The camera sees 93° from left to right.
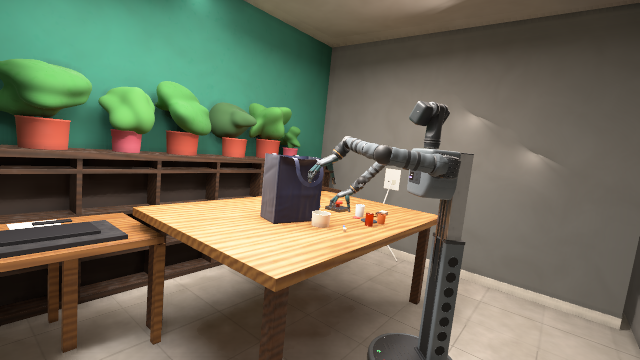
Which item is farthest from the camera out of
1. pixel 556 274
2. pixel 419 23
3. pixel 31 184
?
pixel 419 23

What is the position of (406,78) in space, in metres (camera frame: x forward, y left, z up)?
(3.592, -1.013, 1.188)

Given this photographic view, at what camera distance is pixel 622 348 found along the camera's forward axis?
88.04 inches

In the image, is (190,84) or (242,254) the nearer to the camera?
(242,254)

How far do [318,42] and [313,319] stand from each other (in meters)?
3.33

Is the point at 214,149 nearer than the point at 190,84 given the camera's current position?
No

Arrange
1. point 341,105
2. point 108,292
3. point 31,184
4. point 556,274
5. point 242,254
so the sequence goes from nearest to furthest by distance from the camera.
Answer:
point 242,254 < point 31,184 < point 108,292 < point 556,274 < point 341,105

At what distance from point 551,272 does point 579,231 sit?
17.28 inches

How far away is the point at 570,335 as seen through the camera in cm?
234.1

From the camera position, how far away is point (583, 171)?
2632mm

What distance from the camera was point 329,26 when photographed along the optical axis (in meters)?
3.51

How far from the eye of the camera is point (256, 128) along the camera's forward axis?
3242 mm

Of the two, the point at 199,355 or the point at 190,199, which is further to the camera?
the point at 190,199

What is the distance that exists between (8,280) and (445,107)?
274.8 centimetres

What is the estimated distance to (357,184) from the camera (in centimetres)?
193.0

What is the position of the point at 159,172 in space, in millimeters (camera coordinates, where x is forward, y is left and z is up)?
(2383, 1247, 58)

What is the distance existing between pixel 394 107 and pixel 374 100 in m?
0.30

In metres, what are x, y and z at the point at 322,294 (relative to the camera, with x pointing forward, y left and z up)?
(2.588, -0.021, -0.966)

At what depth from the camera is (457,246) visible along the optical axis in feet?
4.71

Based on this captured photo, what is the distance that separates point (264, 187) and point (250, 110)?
1.68 meters

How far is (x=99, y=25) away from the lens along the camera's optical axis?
7.212ft

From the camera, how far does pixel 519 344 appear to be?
2.15 meters

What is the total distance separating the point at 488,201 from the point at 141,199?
3.19 metres
